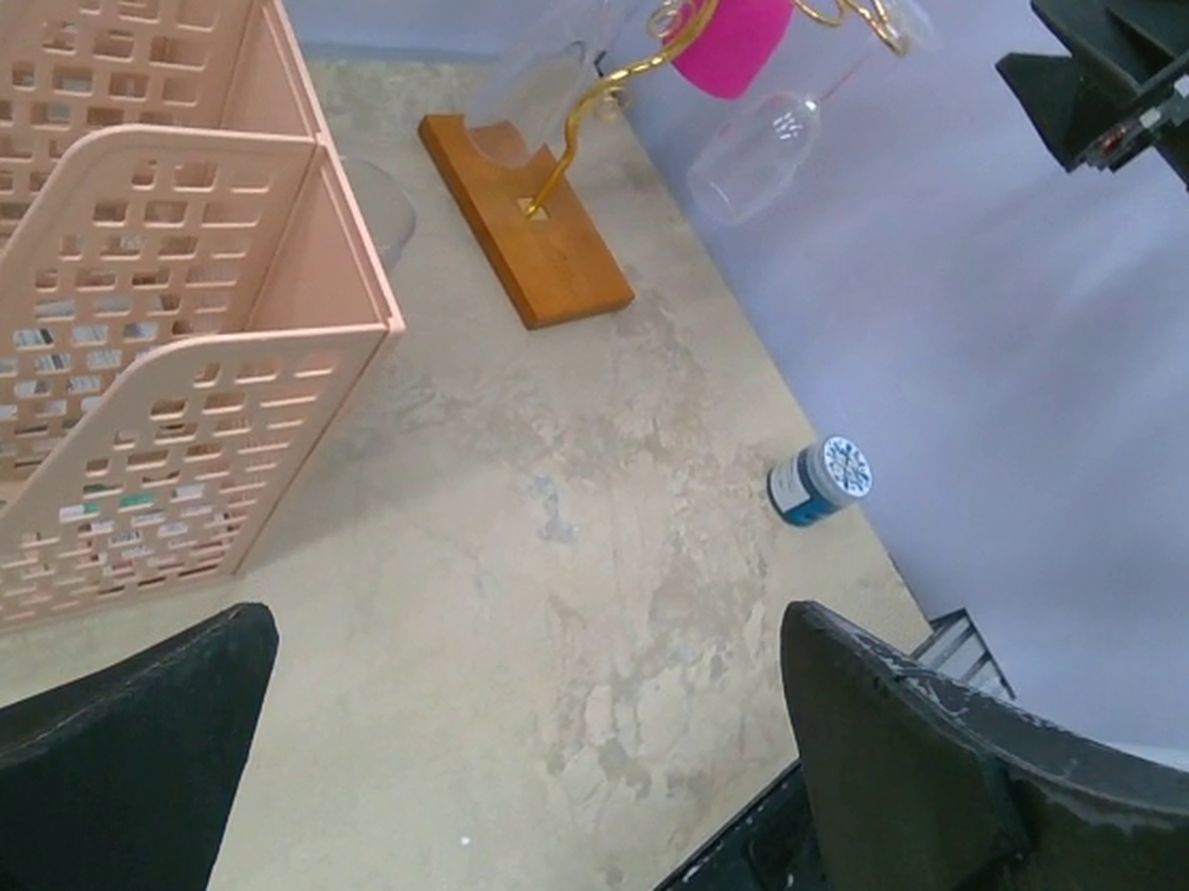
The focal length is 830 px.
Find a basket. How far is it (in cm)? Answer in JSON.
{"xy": [165, 297], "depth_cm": 35.5}
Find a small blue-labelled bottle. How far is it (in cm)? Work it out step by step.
Location: (827, 474)
Edges: (772, 504), (863, 458)
Span in pixels = √((863 - 772)² + (504 - 458)²) = 102 px
Real span ≈ 9.1 cm
Depth = focal length × real span / span in pixels = 830 × 9.1 / 102 = 74.0 cm
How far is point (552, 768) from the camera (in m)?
0.550
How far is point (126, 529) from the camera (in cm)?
36.0
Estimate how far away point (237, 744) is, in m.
0.130
